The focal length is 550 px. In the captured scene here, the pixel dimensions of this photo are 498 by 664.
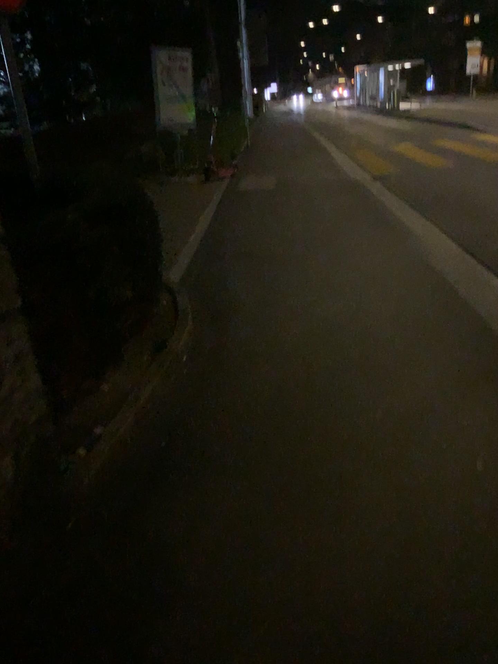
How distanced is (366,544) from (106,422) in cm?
126

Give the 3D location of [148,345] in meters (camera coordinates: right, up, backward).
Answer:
(-0.58, -0.12, -3.22)

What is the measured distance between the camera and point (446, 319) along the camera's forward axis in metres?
3.69

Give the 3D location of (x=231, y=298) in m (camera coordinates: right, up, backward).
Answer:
(-0.13, 0.20, -4.16)

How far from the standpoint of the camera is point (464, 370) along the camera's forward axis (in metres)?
3.01

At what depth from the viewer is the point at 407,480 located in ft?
7.13

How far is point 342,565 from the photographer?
179 cm

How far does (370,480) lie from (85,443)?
1.20 metres

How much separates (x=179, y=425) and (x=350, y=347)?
4.08 ft

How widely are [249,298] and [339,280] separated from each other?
2.69ft

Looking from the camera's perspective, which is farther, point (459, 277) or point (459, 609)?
point (459, 277)

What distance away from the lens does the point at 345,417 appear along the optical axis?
262cm

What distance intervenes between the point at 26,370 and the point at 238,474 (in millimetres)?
957

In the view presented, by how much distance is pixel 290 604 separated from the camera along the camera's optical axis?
1658 millimetres

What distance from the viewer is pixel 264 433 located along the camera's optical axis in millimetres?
2521

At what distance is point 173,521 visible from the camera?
6.58 ft

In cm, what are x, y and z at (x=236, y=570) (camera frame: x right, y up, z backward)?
(-4, -80, -179)

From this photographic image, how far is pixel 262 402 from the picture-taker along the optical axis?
110 inches

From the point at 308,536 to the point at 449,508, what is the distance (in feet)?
1.76
